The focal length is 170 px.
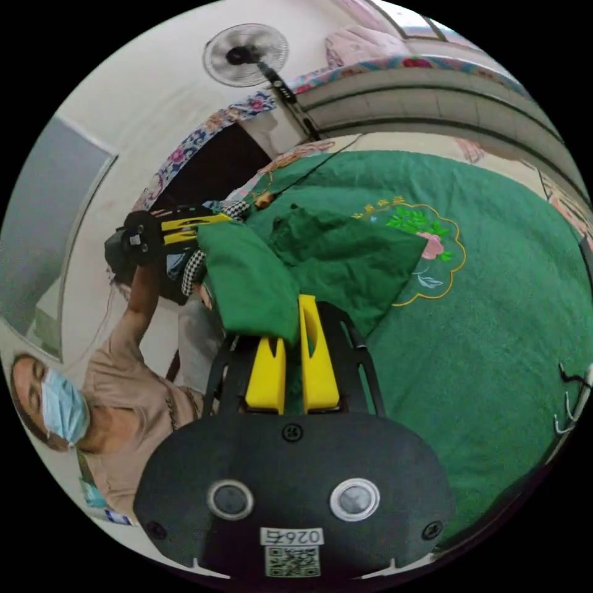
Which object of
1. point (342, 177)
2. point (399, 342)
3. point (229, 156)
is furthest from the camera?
point (229, 156)

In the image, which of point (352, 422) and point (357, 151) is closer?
point (352, 422)

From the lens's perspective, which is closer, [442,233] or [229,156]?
[442,233]

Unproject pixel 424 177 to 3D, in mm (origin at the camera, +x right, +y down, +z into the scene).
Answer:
(330, -324, 321)

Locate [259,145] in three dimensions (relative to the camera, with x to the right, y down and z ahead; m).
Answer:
(-0.309, -1.193, 1.011)

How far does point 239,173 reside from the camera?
103.0cm

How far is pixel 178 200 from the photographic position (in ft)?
2.923

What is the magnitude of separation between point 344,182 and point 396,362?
54.4 centimetres

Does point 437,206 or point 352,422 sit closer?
point 352,422

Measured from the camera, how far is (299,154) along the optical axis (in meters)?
0.768

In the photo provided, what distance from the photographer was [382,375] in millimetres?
257

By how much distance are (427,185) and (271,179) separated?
78.7 cm

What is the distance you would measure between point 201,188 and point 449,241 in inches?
53.29

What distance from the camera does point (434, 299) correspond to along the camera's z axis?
25.0 centimetres

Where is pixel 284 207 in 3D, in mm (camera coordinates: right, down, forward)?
(-60, -365, 629)

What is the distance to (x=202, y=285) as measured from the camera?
75.1 cm

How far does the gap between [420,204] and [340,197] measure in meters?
0.248

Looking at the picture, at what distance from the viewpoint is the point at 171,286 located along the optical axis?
1.176 metres

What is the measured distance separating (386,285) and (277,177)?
2.708 ft

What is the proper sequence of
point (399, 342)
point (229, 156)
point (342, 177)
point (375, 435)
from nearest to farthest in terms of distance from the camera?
point (375, 435) < point (399, 342) < point (342, 177) < point (229, 156)

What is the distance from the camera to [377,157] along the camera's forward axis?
1.415ft

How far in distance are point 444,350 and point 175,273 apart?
3.236 ft

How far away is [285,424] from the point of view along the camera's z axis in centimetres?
4.6
